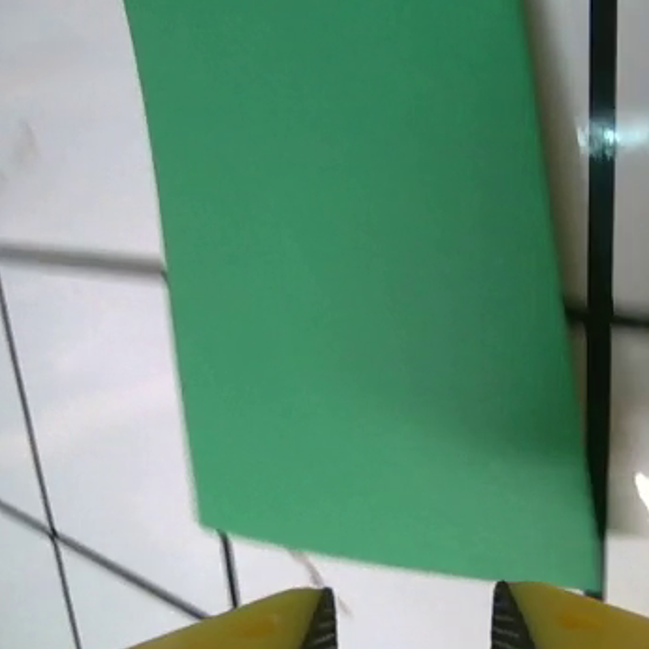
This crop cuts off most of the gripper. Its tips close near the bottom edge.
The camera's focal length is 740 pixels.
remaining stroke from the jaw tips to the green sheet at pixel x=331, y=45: 7.1 cm
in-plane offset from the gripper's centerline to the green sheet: left 1.4 cm, then up 6.2 cm
